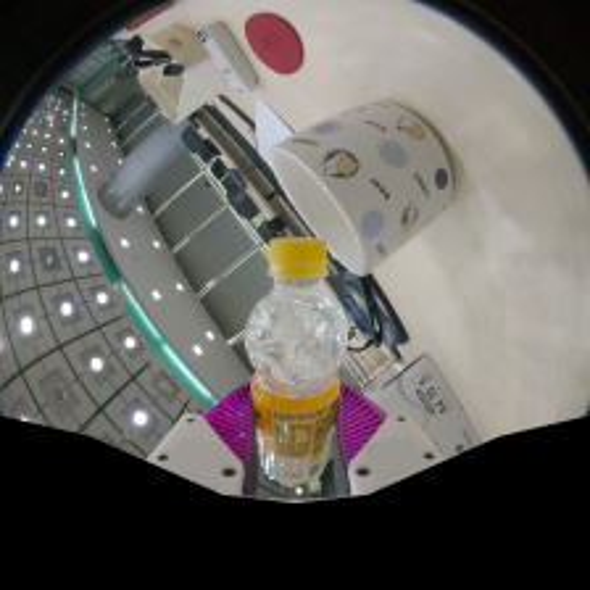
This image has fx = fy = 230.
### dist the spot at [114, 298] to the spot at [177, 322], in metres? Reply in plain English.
I'd say 1.36 meters.

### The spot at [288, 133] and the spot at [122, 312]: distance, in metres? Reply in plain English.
The distance is about 3.34 meters.

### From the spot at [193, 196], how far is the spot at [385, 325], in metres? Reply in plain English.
Around 6.14 meters.

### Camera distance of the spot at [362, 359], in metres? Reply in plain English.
I'd say 5.00 meters.

